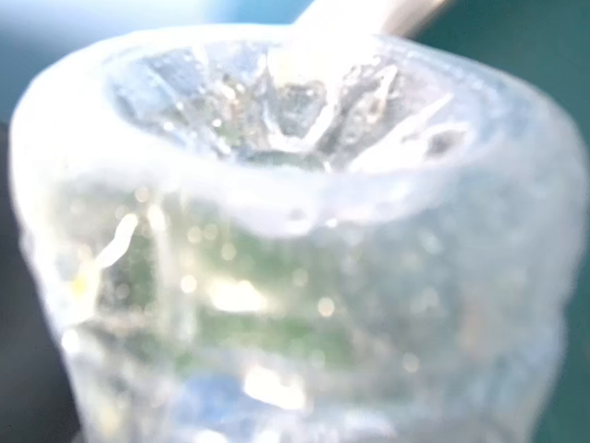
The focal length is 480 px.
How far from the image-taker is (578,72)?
364 millimetres

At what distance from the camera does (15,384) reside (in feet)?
0.663

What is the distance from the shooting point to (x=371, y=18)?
384 mm

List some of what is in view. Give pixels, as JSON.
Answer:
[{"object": "clear bottle", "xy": [302, 253]}]

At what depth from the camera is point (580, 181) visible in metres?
0.360

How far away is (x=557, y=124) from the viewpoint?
1.223 ft

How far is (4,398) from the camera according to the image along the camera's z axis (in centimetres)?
19.7

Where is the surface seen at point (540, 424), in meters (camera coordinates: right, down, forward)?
(0.157, 0.118, 0.354)

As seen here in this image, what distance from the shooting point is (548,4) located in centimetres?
38.5

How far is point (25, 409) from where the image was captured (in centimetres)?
20.0

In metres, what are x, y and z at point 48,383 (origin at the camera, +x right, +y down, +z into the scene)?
(-0.104, 0.061, 0.211)

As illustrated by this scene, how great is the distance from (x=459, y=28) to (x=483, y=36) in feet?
0.086
